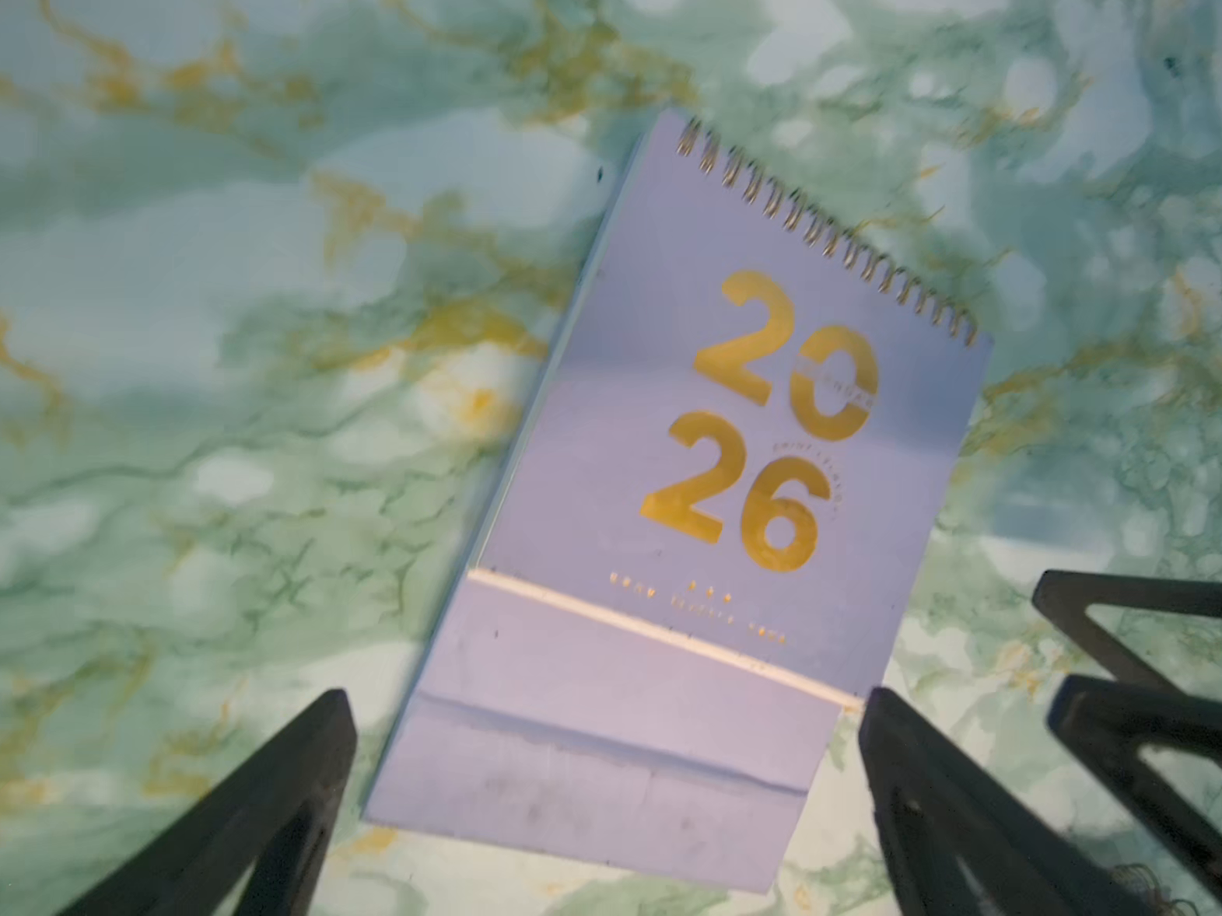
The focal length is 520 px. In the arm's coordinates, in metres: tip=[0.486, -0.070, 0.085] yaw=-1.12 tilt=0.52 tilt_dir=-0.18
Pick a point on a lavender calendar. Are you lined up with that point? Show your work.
Lavender calendar: pixel (678, 596)
Going straight down, the gripper lands at: (525, 581)
Error right in the picture ≈ 0.052 m
Error up in the picture ≈ -0.011 m
Picture right, in the arm's axes = (cos(yaw), sin(yaw)) = (cos(-1.12), sin(-1.12)) = (0.436, -0.900)
Picture up, in the arm's axes = (-sin(yaw), cos(yaw)) = (0.900, 0.436)
Move = error right × picture right + error up × picture up = 0.052 × (0.436, -0.900) + (-0.011) × (0.900, 0.436) = (0.013, -0.052) m
Goal = tip + move = (0.486, -0.070) + (0.013, -0.052) = (0.499, -0.122) m
Distance to move = √(0.013² + (-0.052)²) = 0.054 m
Lined up (within 0.02 m)? 0.054 ≥ 0.02, so no
